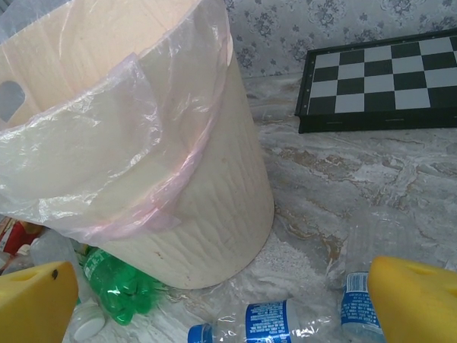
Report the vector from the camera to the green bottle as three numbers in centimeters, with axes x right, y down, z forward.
(-10.7, 15.4, 34.7)
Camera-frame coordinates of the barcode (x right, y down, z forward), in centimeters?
(12.8, 11.0, 27.5)
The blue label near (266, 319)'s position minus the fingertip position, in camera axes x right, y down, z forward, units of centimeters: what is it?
(4.4, 11.3, 18.5)
